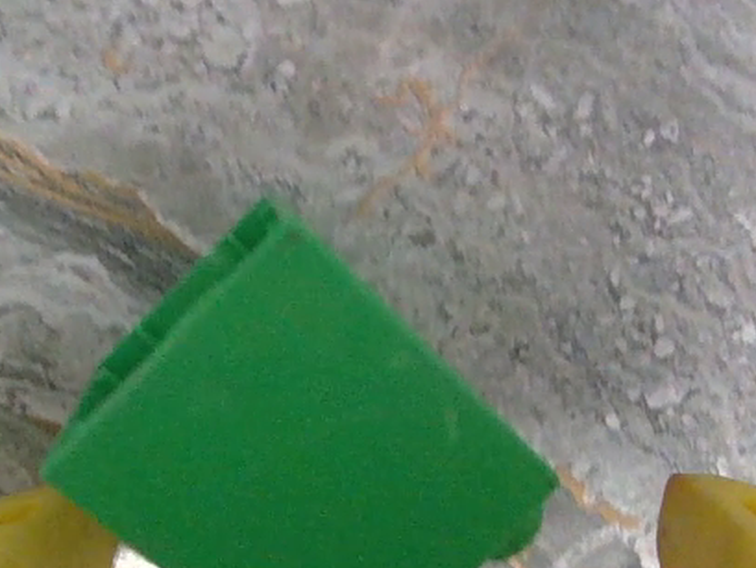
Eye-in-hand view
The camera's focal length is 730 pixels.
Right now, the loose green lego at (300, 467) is 0.029 m from the gripper tips.
